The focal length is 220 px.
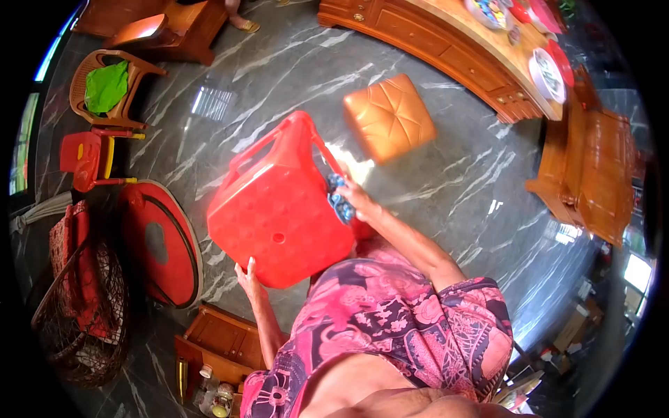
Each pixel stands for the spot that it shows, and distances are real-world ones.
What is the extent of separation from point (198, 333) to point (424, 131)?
182.6cm

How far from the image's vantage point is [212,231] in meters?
0.466

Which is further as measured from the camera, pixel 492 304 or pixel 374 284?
pixel 374 284

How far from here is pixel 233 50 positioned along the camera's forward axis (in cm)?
108.0

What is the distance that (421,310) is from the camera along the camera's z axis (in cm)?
26.1

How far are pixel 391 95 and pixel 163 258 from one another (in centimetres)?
193.1

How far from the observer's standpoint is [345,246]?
53.1 cm

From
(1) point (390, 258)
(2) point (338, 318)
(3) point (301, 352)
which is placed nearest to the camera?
(3) point (301, 352)

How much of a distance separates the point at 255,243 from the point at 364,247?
12.69 inches

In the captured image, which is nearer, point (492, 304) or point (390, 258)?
point (492, 304)

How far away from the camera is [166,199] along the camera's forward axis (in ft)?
3.960

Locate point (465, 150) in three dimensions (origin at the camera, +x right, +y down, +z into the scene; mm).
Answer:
(888, -400, 1211)

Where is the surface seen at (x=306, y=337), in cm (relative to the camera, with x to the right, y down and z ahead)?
(-4.1, 18.8, 27.4)

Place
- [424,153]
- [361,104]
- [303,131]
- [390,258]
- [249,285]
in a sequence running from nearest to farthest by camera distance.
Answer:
1. [249,285]
2. [390,258]
3. [303,131]
4. [361,104]
5. [424,153]

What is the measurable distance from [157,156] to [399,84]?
5.511 ft

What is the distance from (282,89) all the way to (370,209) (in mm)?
1044

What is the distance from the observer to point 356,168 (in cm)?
381.8

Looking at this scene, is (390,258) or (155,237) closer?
(390,258)

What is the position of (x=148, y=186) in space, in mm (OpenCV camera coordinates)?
(-1438, -176, 1194)

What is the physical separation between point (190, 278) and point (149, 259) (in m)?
0.586

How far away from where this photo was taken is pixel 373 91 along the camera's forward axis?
31.63 inches

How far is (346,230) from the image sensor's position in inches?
20.02

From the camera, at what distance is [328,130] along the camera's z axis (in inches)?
45.52
